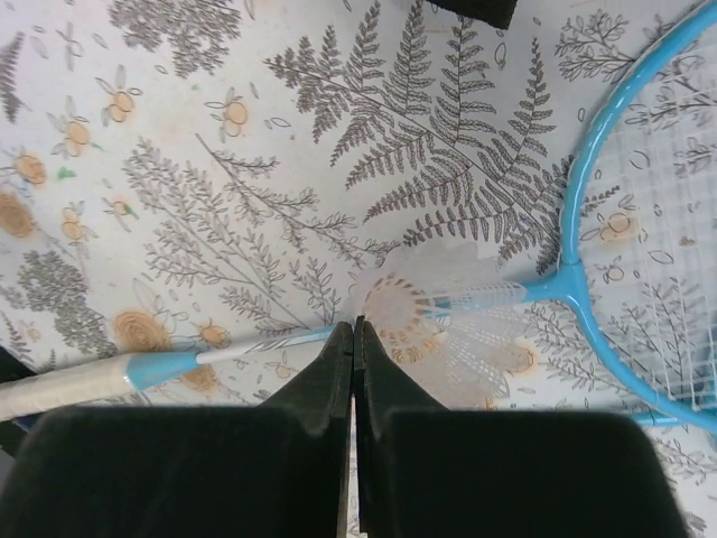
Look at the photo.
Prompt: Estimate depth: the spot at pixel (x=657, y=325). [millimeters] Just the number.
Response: 202

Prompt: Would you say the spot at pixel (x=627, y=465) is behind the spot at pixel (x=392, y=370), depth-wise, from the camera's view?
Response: No.

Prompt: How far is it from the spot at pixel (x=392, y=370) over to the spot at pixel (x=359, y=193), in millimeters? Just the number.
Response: 125

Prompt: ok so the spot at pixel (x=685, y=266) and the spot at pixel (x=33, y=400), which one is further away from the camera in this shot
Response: spot at pixel (x=33, y=400)

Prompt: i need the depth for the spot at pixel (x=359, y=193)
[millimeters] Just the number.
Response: 208

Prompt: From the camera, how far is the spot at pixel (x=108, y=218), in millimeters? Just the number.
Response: 249

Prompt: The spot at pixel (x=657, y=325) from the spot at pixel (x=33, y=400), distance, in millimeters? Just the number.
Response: 385

